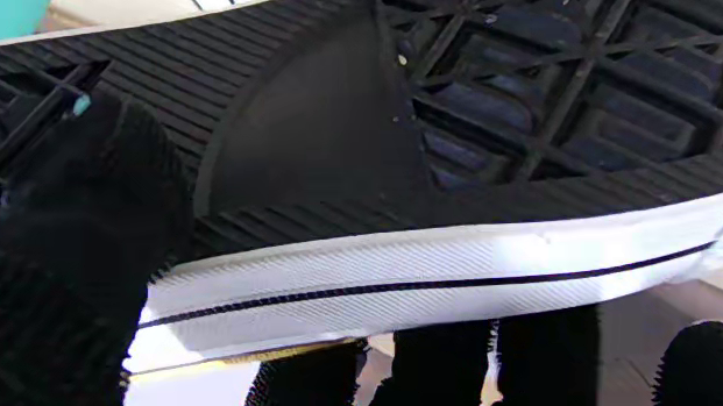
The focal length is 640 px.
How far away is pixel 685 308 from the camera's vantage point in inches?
18.30

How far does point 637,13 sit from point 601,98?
0.022 m

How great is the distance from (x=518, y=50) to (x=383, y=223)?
0.045 metres

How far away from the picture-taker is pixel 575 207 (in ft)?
0.306

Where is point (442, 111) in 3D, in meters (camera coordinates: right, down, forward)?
(0.014, -0.015, 0.108)

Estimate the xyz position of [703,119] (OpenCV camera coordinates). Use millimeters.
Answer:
(55, -13, 103)

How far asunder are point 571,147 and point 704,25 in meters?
0.038

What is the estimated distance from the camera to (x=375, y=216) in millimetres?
94

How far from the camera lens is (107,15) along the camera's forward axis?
0.708 metres

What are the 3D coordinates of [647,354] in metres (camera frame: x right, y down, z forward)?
(0.209, 0.111, 0.457)

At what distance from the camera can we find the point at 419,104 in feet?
0.359

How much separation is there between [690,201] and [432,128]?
4.1cm

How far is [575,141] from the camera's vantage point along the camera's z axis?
0.103m

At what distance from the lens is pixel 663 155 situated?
0.100 meters

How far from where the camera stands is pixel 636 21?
11.6 centimetres

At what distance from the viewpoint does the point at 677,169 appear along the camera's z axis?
0.319 feet
